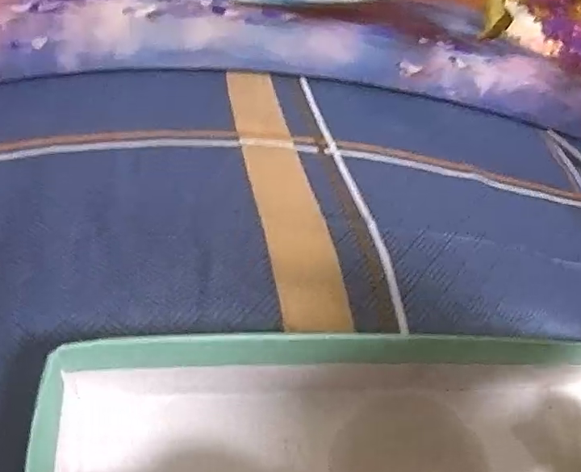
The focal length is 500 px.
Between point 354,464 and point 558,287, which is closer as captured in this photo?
point 354,464

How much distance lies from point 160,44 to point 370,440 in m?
0.226

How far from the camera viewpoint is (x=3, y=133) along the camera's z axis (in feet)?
0.677

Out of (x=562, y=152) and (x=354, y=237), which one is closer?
(x=354, y=237)

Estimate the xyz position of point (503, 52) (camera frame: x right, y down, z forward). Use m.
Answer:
(0.139, -0.134, 0.302)

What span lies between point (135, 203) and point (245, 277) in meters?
0.056

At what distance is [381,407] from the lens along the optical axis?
0.512 feet

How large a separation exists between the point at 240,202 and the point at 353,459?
0.356 feet

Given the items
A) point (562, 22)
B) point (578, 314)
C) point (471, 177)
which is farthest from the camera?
point (562, 22)

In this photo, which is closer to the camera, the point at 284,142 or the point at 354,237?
the point at 354,237

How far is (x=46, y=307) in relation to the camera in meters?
0.152

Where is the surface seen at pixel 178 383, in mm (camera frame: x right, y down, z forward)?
(-32, 41, 135)

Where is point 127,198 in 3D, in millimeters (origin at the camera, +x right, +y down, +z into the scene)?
(-64, -17, 191)

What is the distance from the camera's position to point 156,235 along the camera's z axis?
0.180 meters

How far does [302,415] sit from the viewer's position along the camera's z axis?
0.147m

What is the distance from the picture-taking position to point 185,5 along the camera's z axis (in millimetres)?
245

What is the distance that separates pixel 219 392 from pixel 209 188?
0.299 ft

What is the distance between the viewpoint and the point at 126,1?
234 millimetres

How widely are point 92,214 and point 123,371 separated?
0.261 ft

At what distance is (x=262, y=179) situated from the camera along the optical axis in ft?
0.697

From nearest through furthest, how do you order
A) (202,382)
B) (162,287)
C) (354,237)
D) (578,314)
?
(202,382) → (162,287) → (354,237) → (578,314)

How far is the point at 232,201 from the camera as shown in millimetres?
200

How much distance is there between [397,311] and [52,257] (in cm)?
12.8
